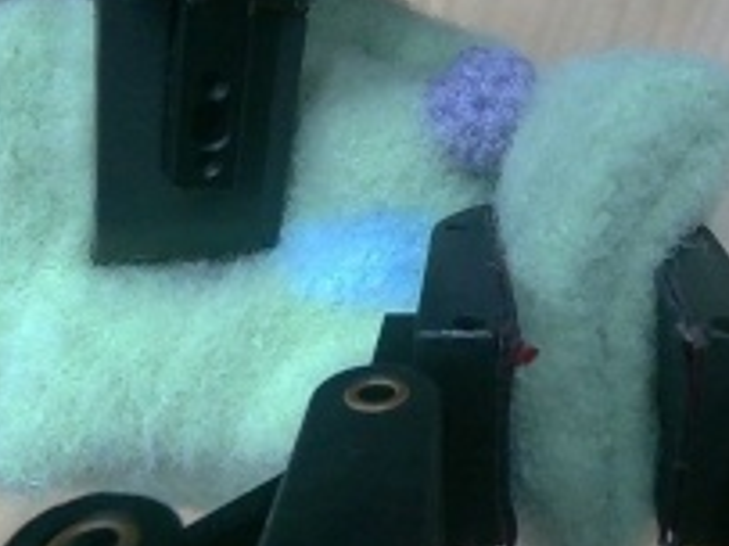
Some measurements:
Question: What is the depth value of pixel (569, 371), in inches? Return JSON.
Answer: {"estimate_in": 3.3}

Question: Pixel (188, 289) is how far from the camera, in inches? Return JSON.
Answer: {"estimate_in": 4.1}

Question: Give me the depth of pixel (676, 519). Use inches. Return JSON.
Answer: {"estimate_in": 2.9}

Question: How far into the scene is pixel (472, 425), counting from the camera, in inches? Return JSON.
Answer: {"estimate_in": 2.9}

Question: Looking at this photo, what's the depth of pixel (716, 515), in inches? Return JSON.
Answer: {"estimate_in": 2.9}

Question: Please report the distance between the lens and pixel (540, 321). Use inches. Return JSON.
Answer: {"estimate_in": 3.3}

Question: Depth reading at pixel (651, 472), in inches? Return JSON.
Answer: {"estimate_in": 3.2}

